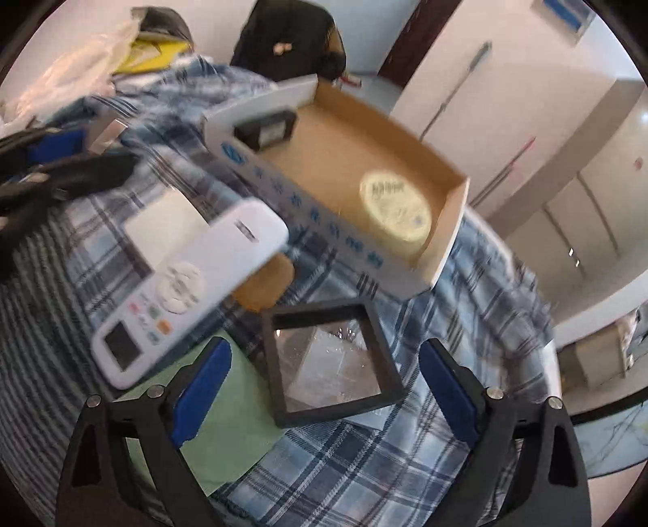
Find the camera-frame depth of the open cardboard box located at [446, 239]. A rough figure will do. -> Depth: 0.20 meters.
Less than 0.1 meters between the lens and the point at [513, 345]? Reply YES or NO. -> NO
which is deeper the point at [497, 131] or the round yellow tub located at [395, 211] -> The point at [497, 131].
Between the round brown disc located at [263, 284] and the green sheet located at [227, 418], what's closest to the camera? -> Should be the green sheet.
